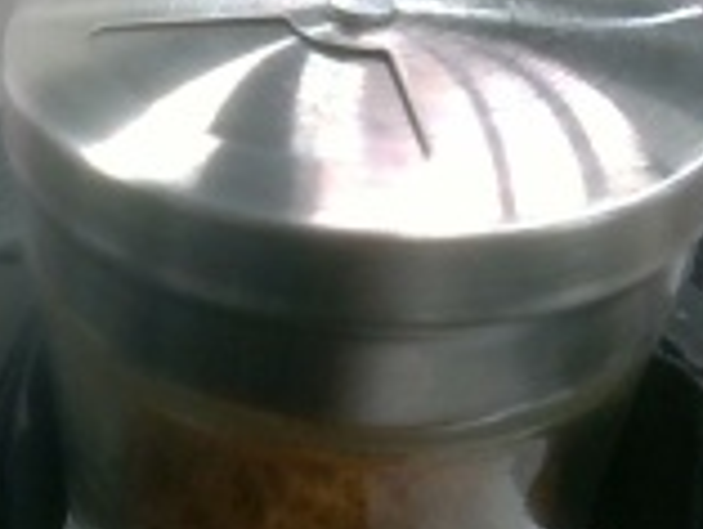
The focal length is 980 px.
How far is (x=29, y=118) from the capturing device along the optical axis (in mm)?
59

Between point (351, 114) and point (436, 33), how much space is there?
13 mm

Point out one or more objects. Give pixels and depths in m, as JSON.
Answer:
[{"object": "jar", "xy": [360, 369], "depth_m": 0.058}, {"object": "brushed metal lid", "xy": [373, 100], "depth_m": 0.063}]

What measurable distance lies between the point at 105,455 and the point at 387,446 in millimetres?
22

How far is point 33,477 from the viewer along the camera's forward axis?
76mm

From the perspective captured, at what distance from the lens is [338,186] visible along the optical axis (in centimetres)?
5.6

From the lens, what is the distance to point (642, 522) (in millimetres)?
84

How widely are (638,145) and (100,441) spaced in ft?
0.137

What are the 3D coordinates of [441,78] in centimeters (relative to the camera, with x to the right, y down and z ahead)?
(0.6, -1.2, 6.6)

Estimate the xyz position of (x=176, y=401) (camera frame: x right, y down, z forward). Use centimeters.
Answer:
(-1.1, 0.9, 6.2)

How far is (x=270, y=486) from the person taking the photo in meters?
0.064

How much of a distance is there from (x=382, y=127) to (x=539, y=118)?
0.034 feet

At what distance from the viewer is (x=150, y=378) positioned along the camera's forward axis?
2.45 inches

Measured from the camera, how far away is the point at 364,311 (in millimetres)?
56

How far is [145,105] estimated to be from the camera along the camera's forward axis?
0.060 m
